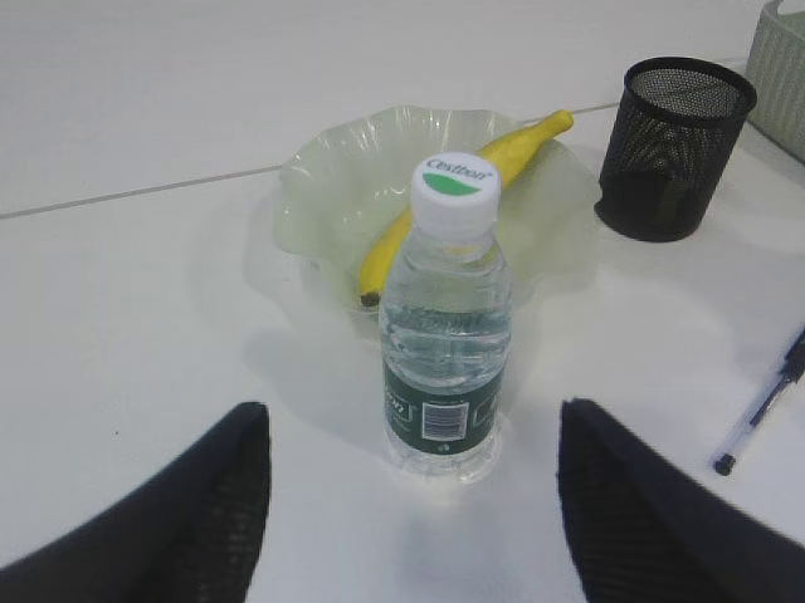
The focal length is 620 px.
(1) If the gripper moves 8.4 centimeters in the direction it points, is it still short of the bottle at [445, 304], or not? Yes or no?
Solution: yes
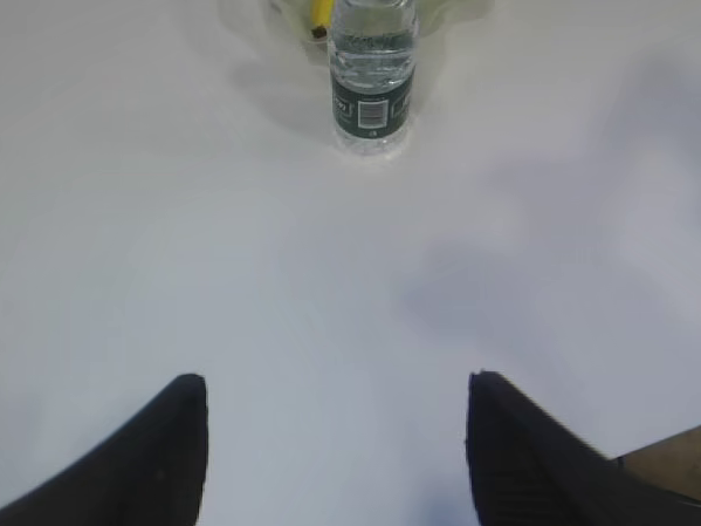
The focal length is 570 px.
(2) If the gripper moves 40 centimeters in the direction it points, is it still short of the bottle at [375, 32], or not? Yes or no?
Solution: no
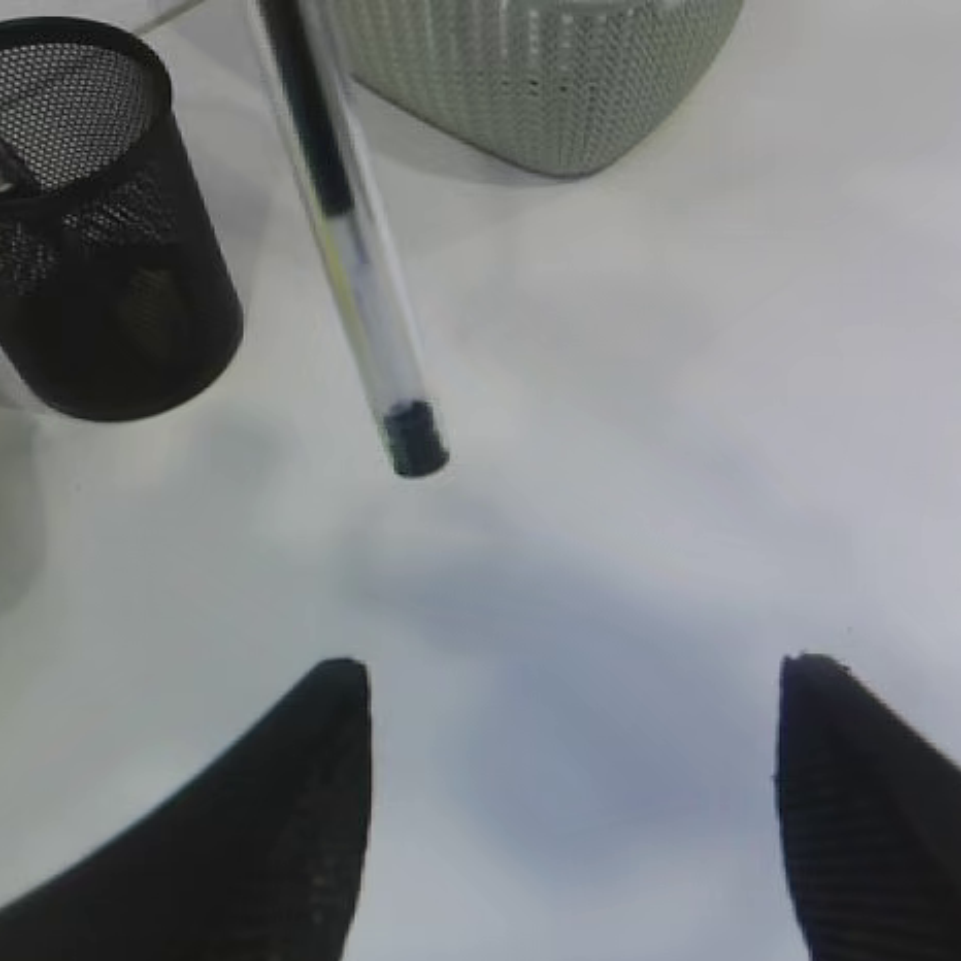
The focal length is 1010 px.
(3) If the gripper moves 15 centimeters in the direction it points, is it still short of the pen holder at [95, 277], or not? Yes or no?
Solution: yes
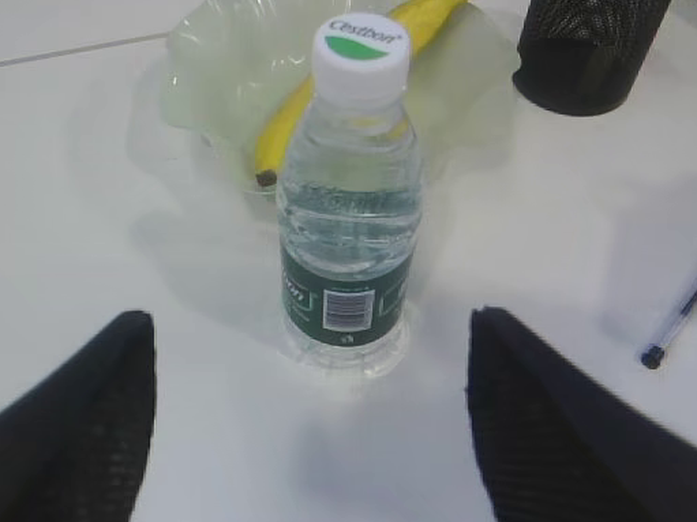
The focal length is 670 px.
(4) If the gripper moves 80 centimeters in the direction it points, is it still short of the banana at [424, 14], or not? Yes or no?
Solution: no
